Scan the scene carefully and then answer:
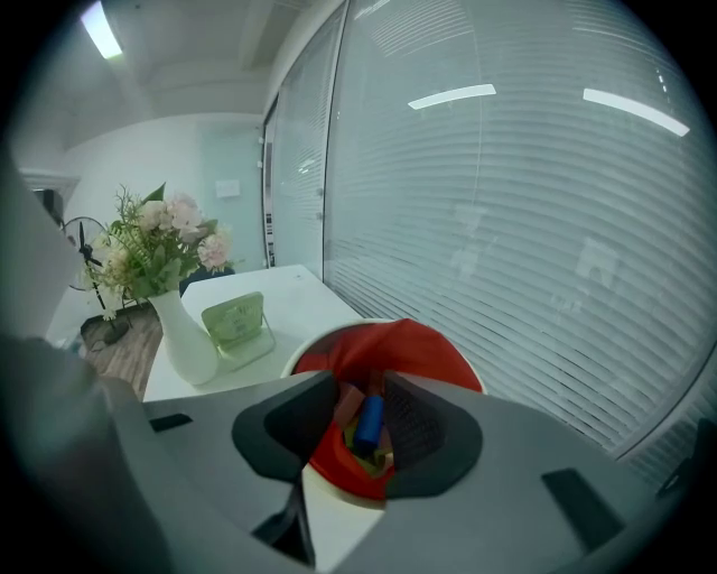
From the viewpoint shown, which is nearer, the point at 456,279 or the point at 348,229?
the point at 456,279

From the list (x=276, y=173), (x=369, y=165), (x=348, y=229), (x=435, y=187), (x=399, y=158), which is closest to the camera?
(x=435, y=187)

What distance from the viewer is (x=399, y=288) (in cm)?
44.4

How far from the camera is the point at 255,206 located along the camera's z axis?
1.977 meters

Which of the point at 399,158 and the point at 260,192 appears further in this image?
the point at 260,192

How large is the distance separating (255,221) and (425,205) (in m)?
2.459

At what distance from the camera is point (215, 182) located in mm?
1543

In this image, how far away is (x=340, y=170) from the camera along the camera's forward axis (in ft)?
1.767

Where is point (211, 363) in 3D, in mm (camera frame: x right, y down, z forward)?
(-294, 152, 253)

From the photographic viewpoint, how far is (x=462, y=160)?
0.244 meters

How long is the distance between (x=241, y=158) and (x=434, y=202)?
2.591 meters

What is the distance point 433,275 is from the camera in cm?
35.9

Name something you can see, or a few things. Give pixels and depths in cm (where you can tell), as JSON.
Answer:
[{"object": "blue block", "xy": [369, 424]}, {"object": "container", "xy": [421, 343], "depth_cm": 17.7}, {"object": "small green card stand", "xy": [235, 318], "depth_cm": 30.4}]

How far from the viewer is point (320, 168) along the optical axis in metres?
0.594

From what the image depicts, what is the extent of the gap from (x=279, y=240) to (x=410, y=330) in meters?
1.415

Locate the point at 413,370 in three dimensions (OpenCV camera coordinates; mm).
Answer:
(66, 104, 192)

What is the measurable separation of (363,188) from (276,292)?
0.494 m

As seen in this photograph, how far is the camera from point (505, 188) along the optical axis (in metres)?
0.203
